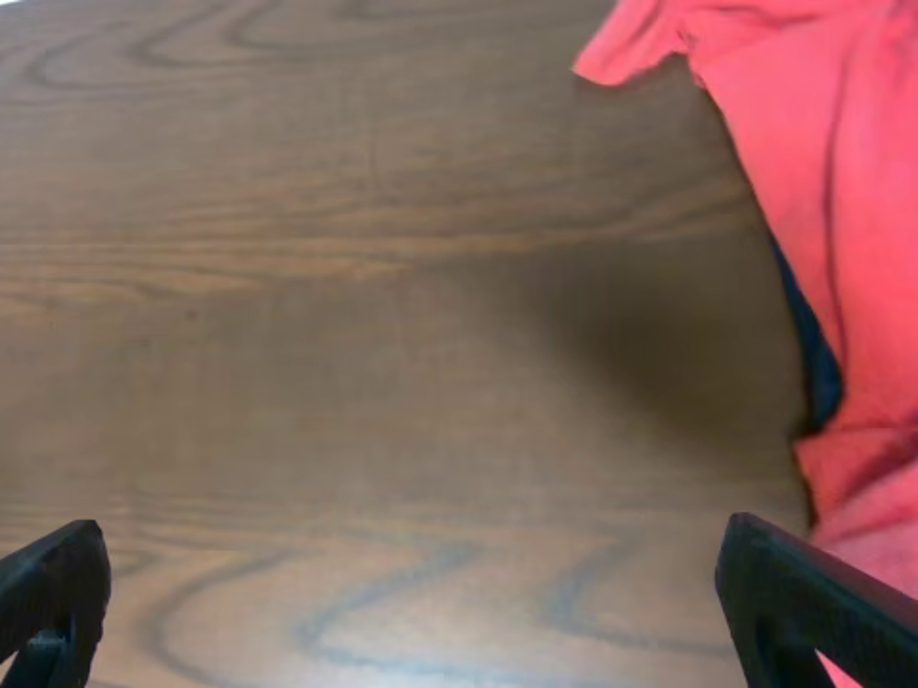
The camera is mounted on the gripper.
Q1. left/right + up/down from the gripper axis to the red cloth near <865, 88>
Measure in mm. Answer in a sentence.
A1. The alignment correction needed for the red cloth near <865, 88> in the tool frame is 256mm to the right and 57mm up.

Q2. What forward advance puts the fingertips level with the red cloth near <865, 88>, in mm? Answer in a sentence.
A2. In the pointing direction, the distance still to close between the jaws and the red cloth near <865, 88> is 304mm.

